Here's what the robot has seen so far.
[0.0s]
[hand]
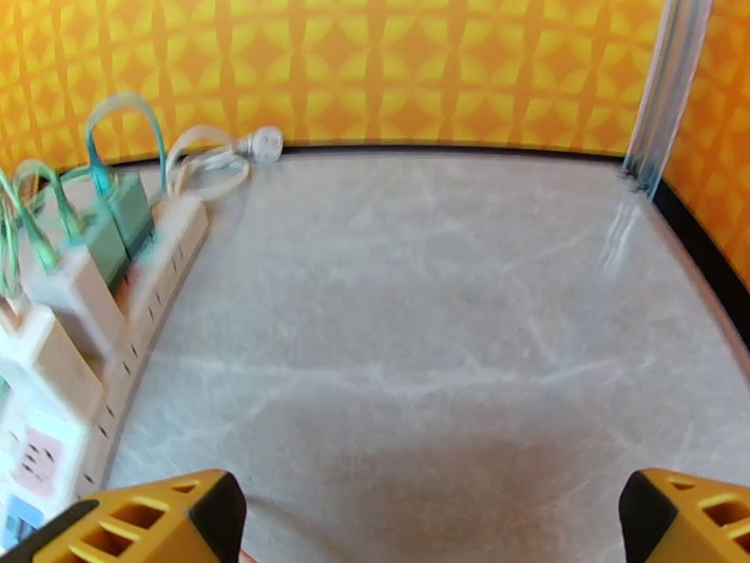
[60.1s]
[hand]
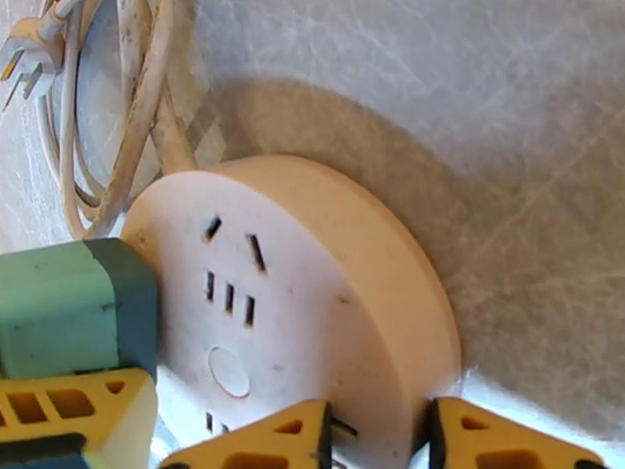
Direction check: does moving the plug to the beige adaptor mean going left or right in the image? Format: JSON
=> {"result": "right"}
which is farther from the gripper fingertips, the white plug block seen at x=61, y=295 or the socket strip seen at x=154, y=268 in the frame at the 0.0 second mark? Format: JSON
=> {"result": "socket strip"}
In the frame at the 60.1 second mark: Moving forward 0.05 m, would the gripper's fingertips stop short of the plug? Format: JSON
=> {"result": true}
